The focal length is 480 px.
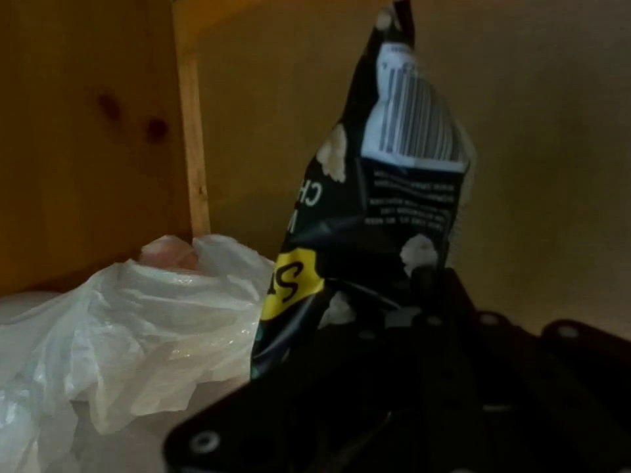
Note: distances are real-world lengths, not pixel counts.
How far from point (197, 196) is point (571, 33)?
407mm

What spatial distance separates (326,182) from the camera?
0.469ft

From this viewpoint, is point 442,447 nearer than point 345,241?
Yes

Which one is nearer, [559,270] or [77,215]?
[559,270]

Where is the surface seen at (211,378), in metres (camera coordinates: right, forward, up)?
(-0.053, 0.253, -0.074)

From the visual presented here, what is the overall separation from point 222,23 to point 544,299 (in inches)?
15.76

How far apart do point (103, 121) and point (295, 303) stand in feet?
1.47

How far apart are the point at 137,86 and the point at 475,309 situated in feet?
1.64

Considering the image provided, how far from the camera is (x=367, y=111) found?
0.14m

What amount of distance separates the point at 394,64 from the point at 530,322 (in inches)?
9.33

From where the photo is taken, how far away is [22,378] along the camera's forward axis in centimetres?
21.9

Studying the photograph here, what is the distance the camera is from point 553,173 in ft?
0.95

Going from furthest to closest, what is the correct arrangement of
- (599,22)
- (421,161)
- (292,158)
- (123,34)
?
1. (123,34)
2. (292,158)
3. (599,22)
4. (421,161)

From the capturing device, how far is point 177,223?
57.2 centimetres

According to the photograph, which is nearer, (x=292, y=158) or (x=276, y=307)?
(x=276, y=307)

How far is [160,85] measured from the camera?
55.1cm

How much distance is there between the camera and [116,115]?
0.52 meters

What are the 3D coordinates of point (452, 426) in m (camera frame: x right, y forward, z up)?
(0.023, 0.079, -0.032)

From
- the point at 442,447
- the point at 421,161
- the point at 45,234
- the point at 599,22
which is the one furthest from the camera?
the point at 45,234

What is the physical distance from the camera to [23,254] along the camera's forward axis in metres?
0.48

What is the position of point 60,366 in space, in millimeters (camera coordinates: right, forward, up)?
(-111, 220, -57)

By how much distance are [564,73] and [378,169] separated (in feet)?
0.68

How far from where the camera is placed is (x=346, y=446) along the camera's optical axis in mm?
114
